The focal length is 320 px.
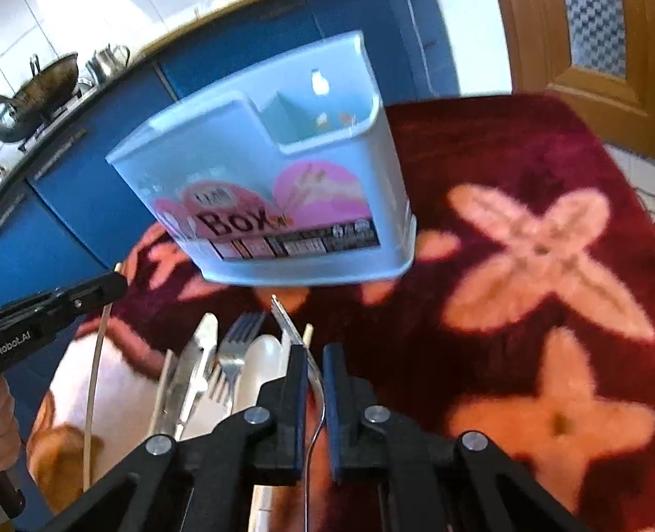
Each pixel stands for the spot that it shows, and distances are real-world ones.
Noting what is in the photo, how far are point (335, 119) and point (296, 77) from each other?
0.124 feet

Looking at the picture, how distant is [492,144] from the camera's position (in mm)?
264

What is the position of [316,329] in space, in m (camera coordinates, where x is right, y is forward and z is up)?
(-0.007, 0.196, -0.040)

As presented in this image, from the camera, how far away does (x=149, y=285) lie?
1.003ft

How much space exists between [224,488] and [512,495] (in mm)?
62

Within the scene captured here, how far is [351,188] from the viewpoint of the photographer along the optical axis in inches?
6.41

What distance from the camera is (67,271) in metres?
0.560

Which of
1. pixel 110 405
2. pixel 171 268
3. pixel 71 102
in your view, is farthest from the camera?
pixel 71 102

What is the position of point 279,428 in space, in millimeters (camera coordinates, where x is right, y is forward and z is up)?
(-12, 75, -42)

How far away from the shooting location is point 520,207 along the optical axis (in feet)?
0.675

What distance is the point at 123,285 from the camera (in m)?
0.179

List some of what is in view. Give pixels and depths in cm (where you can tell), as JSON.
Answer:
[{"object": "wok", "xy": [36, 99]}, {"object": "fork", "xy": [316, 379]}, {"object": "chopstick", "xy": [91, 401]}, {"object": "knife", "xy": [194, 364], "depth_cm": 19.9}]

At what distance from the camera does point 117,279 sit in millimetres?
174

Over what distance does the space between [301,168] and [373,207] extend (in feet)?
0.147

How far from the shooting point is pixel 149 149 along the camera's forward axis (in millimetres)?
163

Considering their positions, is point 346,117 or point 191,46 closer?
point 346,117

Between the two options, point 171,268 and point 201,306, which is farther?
point 171,268
